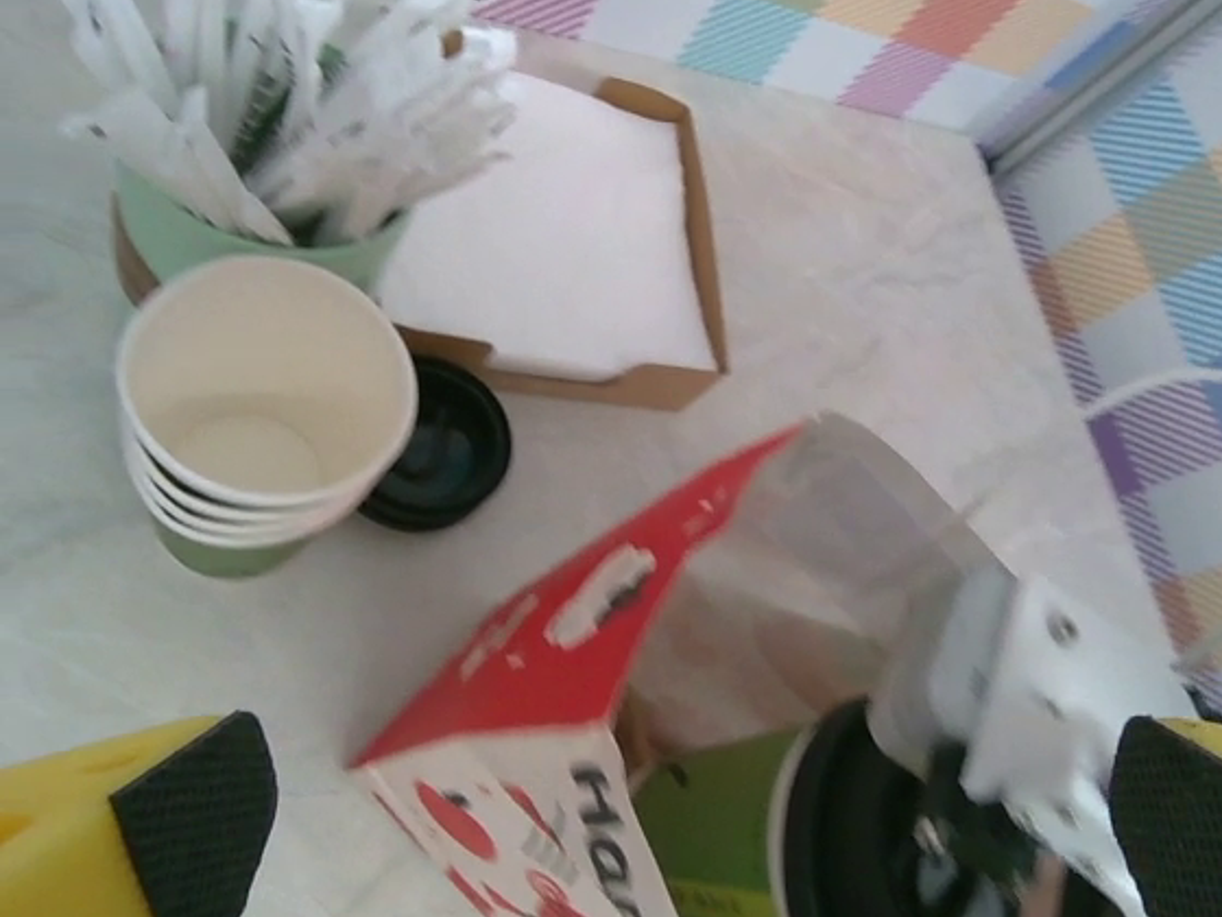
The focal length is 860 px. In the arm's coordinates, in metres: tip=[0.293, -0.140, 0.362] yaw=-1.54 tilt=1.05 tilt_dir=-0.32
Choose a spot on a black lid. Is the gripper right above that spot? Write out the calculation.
Black lid: pixel (452, 463)
Spot straight below the gripper: (265, 865)
Offset right in the picture ≈ 0.049 m
Offset up in the picture ≈ 0.188 m
Picture right, in the arm's axes = (cos(yaw), sin(yaw)) = (cos(-1.54), sin(-1.54)) = (0.031, -1.000)
Picture up, in the arm's axes = (-sin(yaw), cos(yaw)) = (1.000, 0.031)
Move = offset right · picture right + offset up · picture up = 0.049 · (0.031, -1.000) + 0.188 · (1.000, 0.031) = (0.190, -0.043) m
Goal = tip + move = (0.293, -0.140) + (0.190, -0.043) = (0.483, -0.183) m
Length of the move = √(0.190² + (-0.043)²) = 0.195 m
Lined up (within 0.02 m)? 0.195 ≥ 0.02, so no
